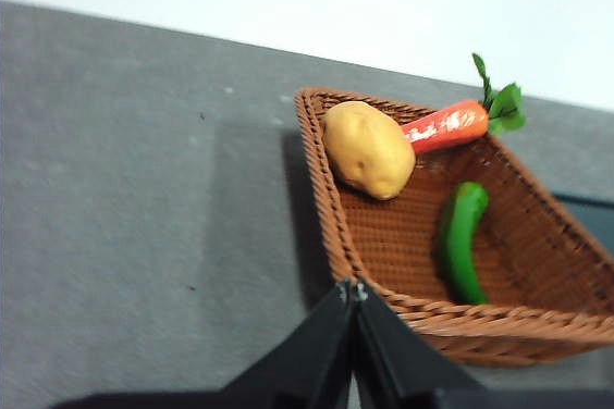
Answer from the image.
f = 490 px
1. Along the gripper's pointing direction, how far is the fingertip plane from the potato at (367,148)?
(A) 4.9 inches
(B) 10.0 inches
(B) 10.0 inches
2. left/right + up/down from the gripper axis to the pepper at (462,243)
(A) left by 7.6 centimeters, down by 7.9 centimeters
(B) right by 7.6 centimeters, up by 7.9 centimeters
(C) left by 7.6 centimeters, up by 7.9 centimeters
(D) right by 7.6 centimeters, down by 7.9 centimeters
(D) right by 7.6 centimeters, down by 7.9 centimeters
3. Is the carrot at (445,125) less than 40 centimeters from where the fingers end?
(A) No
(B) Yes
(B) Yes
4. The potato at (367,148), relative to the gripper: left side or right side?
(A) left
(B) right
(B) right
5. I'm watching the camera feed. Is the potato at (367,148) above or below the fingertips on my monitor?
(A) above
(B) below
(A) above
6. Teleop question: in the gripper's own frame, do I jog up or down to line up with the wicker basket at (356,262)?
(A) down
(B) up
(A) down
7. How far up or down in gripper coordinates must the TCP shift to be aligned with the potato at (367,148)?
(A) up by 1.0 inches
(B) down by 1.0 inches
(B) down by 1.0 inches
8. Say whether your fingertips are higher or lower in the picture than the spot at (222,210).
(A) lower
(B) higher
(A) lower
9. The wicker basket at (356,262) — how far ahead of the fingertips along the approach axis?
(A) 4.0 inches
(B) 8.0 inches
(A) 4.0 inches
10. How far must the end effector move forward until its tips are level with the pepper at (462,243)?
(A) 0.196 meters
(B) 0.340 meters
(A) 0.196 meters
